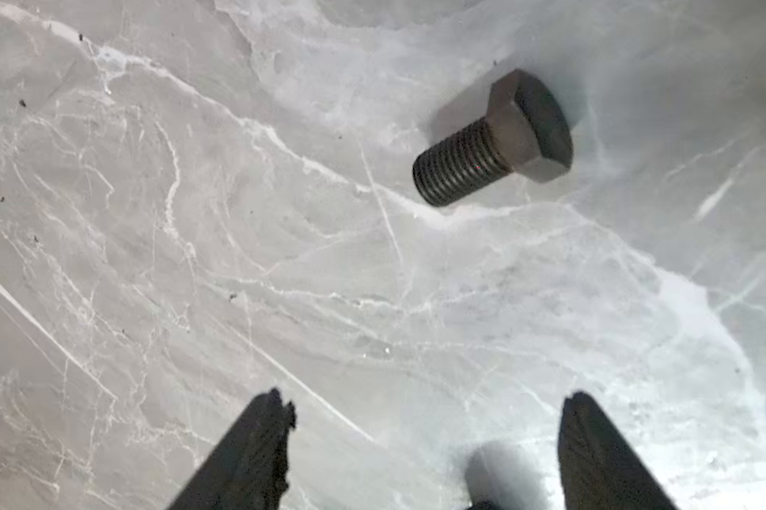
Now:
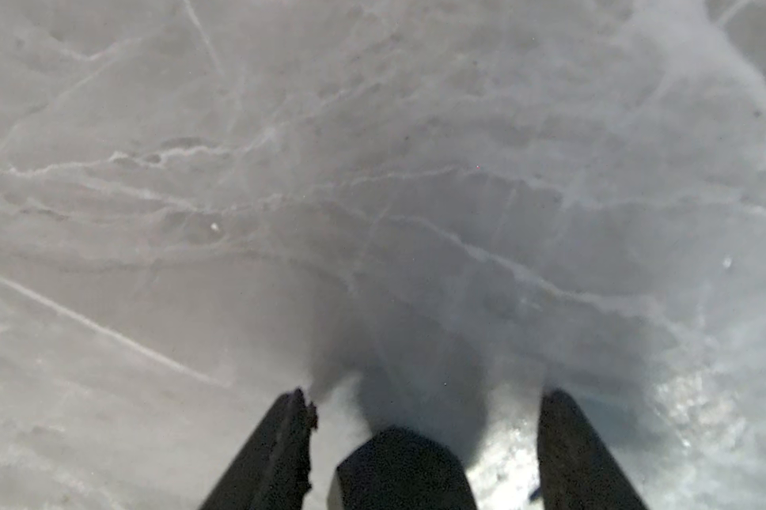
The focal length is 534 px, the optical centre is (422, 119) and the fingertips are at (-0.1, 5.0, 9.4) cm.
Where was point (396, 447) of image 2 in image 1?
out of view
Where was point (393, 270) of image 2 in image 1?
[494, 405]
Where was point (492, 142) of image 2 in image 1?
[564, 345]
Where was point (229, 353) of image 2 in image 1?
[387, 427]
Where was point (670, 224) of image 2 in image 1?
[675, 423]
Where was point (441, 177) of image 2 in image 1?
[529, 357]
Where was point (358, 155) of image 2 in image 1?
[480, 331]
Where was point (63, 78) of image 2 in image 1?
[309, 244]
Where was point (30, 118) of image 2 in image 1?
[286, 261]
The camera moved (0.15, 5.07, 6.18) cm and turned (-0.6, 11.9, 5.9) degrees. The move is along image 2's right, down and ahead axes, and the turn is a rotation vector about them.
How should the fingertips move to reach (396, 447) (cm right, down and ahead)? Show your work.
Same point in image 1: out of view, so can't triangulate
Depth ≈ 9.7 cm
Right of the camera ≈ -0.5 cm
Down from the camera ≈ 5.6 cm
From the fingertips = (right, down, depth) - fingertips = (-0.5, 5.6, 9.7) - (-0.1, 5.0, 9.4) = (-0.4, 0.6, 0.3) cm
Between the fingers? yes
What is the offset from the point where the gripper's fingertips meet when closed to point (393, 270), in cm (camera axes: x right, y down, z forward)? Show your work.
Same point in image 1: (494, 405)
Lens distortion: small, but non-square pixels can throw off triangulation
Depth ≈ 9.9 cm
Right of the camera ≈ -0.5 cm
Down from the camera ≈ 2.6 cm
From the fingertips = (right, down, depth) - fingertips = (-0.5, 2.6, 9.9) - (-0.1, 5.0, 9.4) = (-0.4, -2.4, 0.5) cm
Between the fingers? no
